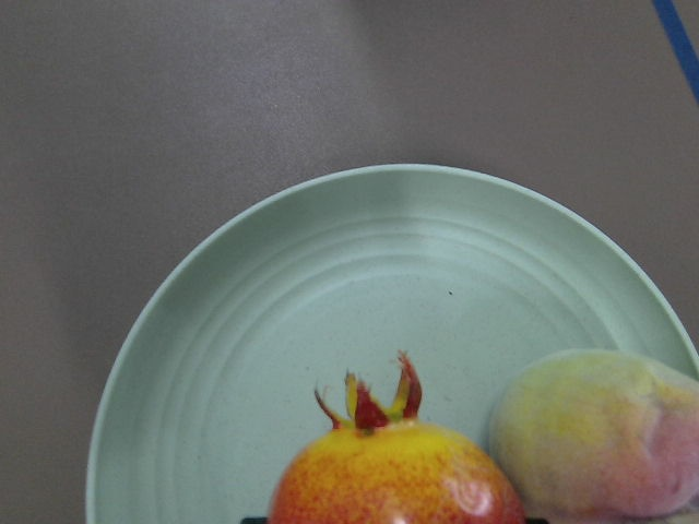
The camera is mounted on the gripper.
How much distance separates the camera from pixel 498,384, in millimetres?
205 millimetres, roughly.
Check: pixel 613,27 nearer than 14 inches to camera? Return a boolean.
True
